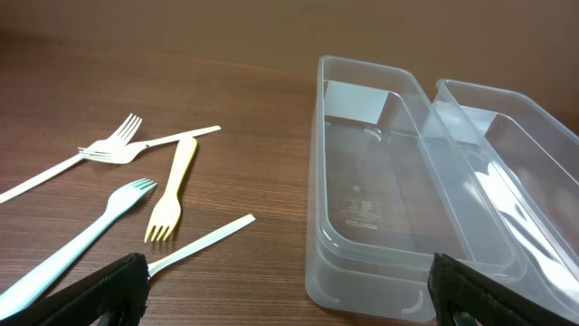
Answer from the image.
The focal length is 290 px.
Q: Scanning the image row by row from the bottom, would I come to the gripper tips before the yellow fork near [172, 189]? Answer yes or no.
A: Yes.
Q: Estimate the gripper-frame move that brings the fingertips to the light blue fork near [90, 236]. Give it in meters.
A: 0.173 m left / 0.096 m down / 0.128 m forward.
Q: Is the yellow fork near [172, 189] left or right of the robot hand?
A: Left.
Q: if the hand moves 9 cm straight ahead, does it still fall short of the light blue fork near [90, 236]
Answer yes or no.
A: Yes.
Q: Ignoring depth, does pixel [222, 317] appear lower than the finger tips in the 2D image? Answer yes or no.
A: Yes.
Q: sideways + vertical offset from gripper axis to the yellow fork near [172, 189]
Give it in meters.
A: 0.122 m left / 0.086 m down.
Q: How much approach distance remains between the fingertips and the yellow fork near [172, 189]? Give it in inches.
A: 7.5 in.
